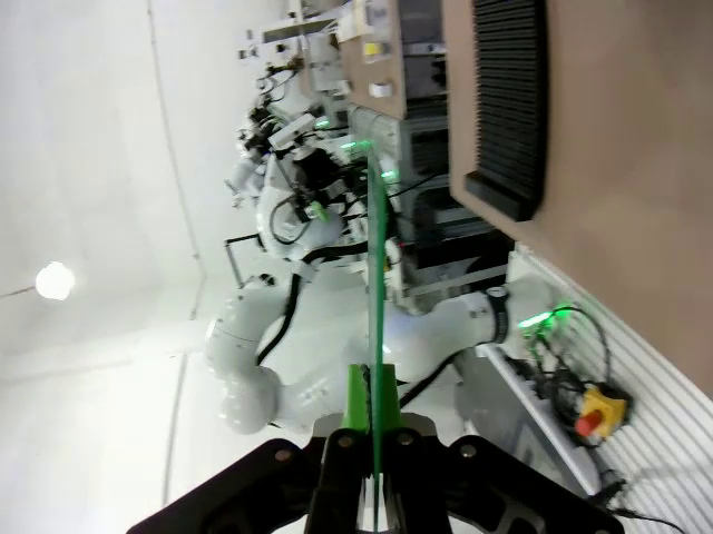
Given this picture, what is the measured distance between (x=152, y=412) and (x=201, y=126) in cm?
319.7

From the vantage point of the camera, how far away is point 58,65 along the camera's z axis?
3.265 metres

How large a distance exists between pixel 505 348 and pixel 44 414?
429.3 cm

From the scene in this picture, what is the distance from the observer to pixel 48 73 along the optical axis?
10.717ft

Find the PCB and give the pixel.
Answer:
(375, 279)

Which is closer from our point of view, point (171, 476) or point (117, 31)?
point (171, 476)

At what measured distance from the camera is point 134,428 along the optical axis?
9.797 feet

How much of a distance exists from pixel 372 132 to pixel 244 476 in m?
2.138

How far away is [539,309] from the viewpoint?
2.585 feet

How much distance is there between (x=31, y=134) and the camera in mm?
3534

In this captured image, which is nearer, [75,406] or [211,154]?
[75,406]

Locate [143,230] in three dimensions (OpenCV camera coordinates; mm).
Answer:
(-2795, -583, 4677)

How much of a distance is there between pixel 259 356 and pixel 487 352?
1.949 ft

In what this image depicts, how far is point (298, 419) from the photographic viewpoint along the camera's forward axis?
0.767 metres

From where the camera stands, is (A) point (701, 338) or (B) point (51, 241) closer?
(A) point (701, 338)

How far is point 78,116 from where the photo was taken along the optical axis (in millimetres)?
3678

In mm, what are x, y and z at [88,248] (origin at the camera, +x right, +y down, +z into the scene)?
(-3622, -364, 4529)

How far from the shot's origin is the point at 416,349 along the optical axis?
742 mm
